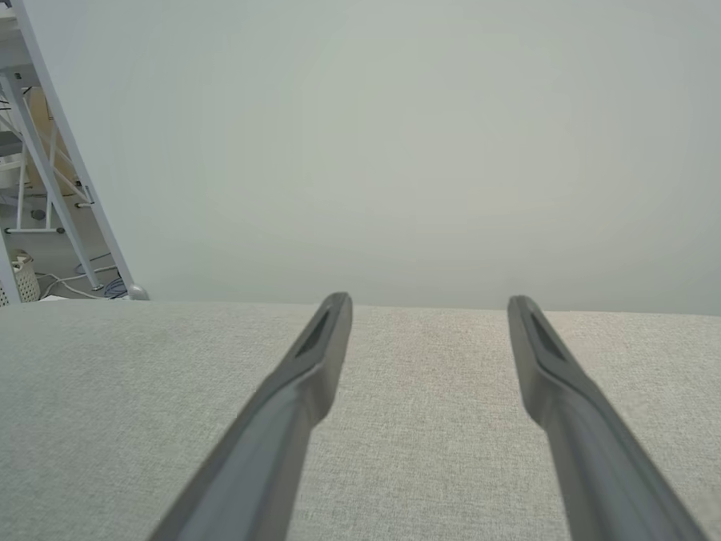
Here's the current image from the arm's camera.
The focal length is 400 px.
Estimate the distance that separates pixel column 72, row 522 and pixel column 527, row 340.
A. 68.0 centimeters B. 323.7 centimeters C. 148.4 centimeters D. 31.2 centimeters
D

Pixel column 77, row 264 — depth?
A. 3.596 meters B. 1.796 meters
B

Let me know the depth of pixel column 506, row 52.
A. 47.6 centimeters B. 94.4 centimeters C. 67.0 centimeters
A

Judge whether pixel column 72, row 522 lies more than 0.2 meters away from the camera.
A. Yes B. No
A

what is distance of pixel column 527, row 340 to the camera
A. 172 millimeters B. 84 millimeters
B

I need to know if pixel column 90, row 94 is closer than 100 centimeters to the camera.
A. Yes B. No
A

